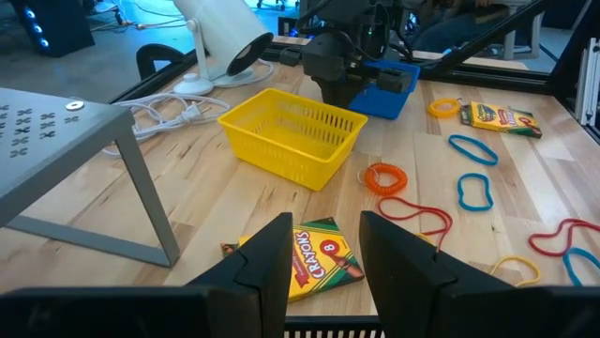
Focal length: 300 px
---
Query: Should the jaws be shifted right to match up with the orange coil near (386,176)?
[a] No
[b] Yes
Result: b
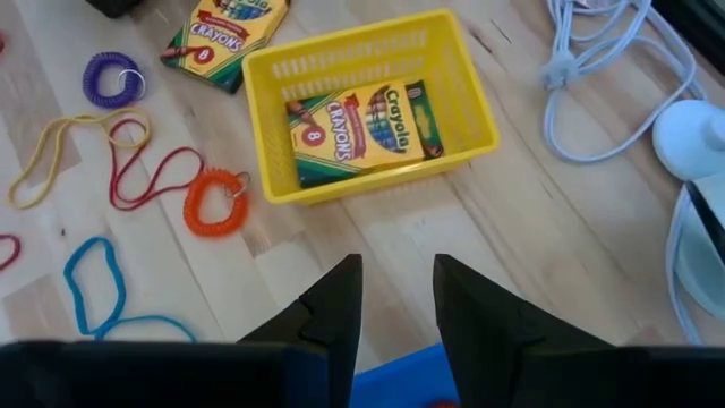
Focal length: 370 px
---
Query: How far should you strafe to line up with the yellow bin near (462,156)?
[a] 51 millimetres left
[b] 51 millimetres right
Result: b
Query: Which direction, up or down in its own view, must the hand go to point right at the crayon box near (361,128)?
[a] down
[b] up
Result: b
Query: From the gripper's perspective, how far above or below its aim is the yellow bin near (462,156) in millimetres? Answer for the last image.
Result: 4 millimetres up
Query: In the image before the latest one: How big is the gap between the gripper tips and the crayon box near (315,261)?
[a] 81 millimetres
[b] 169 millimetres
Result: b
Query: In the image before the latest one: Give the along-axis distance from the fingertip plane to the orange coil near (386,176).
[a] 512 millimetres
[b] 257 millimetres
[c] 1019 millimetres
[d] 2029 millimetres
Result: b
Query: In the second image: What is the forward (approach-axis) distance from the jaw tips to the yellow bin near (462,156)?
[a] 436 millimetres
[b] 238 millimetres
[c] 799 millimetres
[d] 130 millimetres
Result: d
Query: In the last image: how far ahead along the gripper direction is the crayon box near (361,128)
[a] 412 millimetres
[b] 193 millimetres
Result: b
